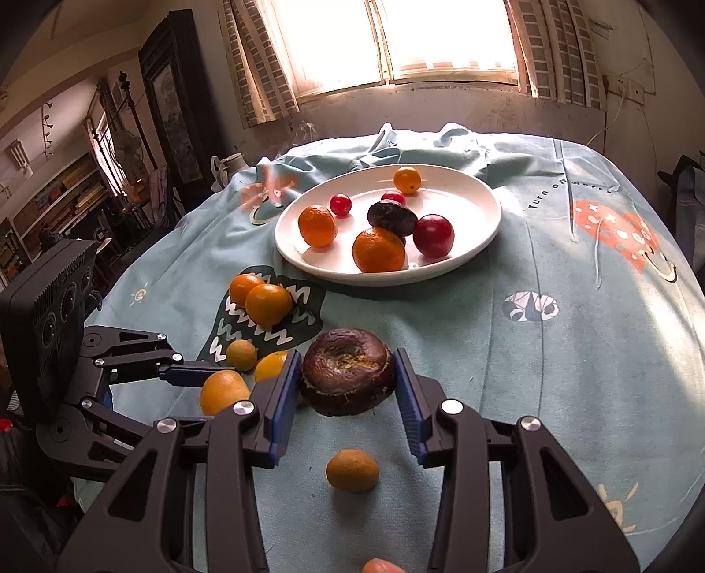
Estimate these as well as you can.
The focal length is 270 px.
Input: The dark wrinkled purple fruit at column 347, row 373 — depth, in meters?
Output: 0.103 m.
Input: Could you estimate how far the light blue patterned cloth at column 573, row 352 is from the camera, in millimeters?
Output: 133 mm.
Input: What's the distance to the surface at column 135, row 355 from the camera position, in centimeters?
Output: 14.2 cm.
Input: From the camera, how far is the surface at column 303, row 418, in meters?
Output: 0.166 m.
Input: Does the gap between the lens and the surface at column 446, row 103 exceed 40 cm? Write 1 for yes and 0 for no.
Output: 1
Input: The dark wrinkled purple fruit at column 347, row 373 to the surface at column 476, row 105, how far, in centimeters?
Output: 112.4 cm.
